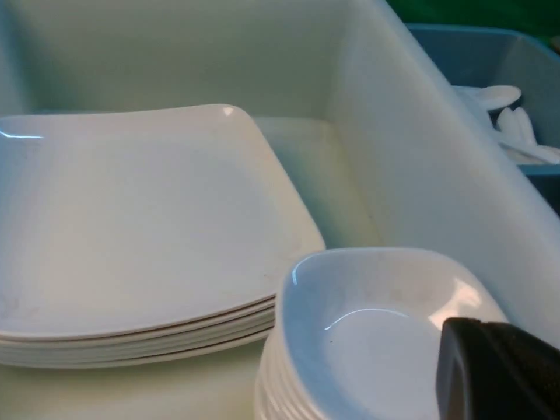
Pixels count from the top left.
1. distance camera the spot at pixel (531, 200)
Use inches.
approximately 11.5in
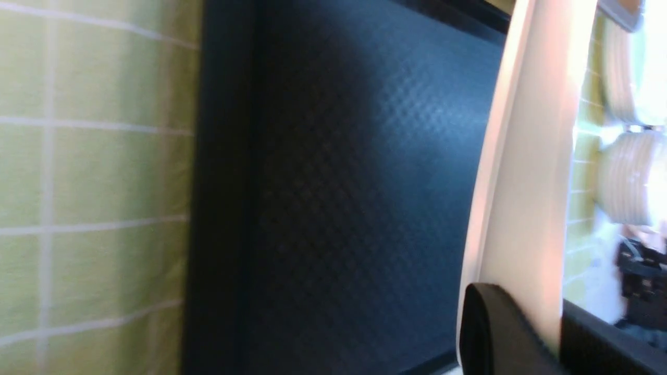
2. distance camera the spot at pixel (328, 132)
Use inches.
approximately 9.4in
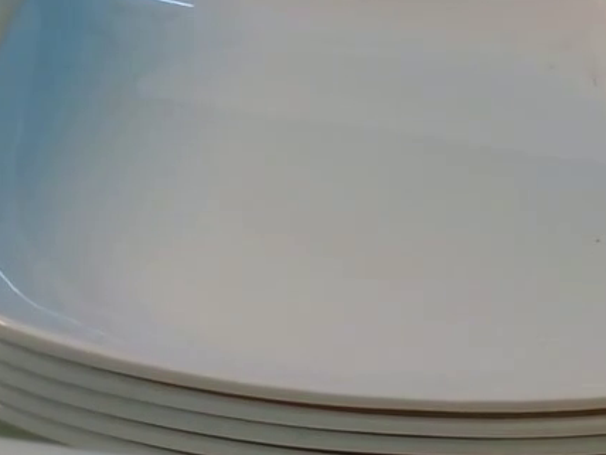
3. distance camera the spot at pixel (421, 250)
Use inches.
approximately 14.0in
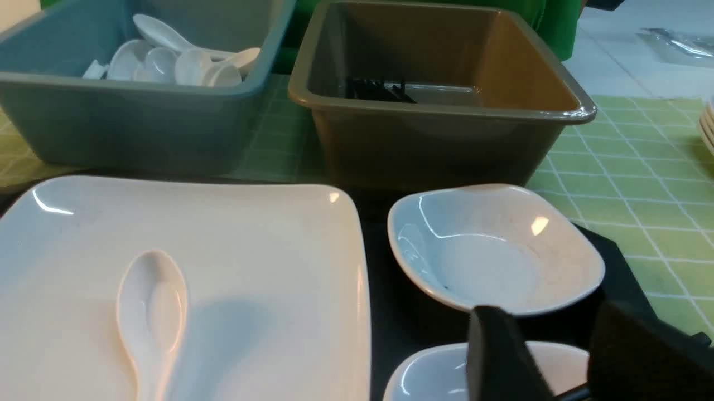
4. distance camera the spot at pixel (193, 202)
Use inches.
approximately 14.6in
